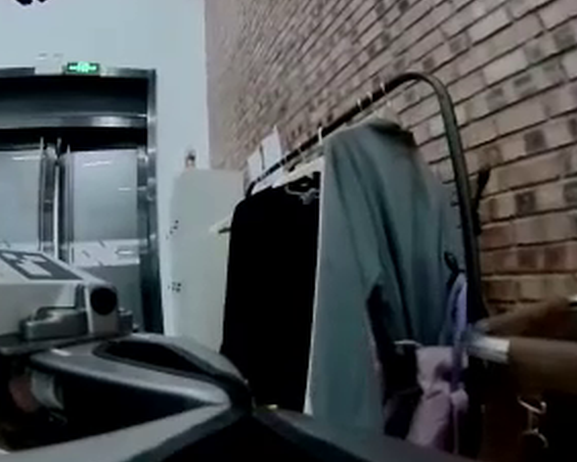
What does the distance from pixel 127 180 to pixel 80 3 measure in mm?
2035

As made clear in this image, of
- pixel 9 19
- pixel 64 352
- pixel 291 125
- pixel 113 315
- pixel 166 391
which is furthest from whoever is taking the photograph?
pixel 9 19

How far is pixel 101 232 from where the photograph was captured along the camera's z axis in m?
2.532

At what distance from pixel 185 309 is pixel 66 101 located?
231.5cm

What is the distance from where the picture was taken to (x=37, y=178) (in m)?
2.316

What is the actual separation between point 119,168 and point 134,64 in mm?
1053

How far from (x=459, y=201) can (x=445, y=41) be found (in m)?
0.523

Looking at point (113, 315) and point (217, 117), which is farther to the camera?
point (217, 117)

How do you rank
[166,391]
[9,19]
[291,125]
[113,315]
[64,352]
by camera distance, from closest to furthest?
1. [166,391]
2. [64,352]
3. [113,315]
4. [291,125]
5. [9,19]

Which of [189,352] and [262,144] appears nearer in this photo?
[189,352]

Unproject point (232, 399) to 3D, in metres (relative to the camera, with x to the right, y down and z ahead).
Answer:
(-0.021, 0.066, 0.109)

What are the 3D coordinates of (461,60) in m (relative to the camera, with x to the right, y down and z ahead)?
(0.443, -0.436, 0.704)

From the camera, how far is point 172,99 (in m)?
2.777

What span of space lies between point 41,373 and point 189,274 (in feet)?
6.244

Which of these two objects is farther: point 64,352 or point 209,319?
point 209,319

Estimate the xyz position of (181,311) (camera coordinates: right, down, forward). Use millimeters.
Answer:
(-719, 541, 1947)

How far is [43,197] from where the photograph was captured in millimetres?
2324

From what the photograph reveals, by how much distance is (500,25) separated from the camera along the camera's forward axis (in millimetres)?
594

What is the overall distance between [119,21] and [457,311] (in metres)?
3.690

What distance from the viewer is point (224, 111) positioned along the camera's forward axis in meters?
2.491

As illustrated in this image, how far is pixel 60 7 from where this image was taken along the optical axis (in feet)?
7.657

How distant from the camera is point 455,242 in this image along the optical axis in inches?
28.07

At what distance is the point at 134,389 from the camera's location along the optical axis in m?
0.104
